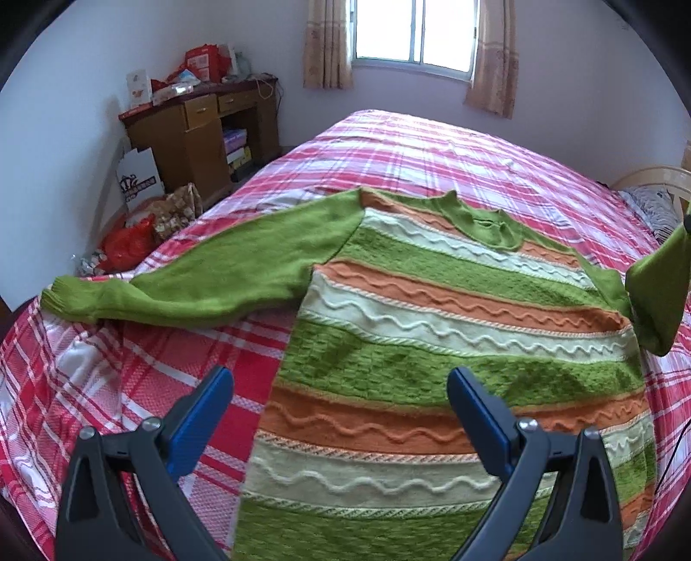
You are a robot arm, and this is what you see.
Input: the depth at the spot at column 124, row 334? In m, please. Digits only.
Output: 0.174
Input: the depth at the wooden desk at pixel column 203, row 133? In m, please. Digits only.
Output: 1.152
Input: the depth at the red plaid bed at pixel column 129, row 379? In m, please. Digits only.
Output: 0.148
